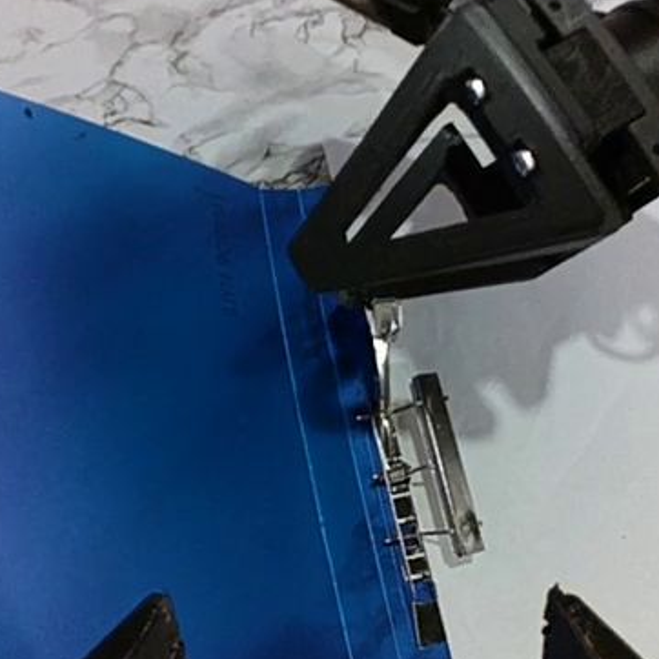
Question: Counting sideways only, which of the small white paper slip located at (639,483) or the glossy deep-blue plastic folder located at (71,394) sits farther from the left side of the frame?
Answer: The small white paper slip.

Question: If a text caption were centered exactly between the small white paper slip located at (639,483) and the glossy deep-blue plastic folder located at (71,394), on which side of the caption would the small white paper slip located at (639,483) be: left or right?
Answer: Right.

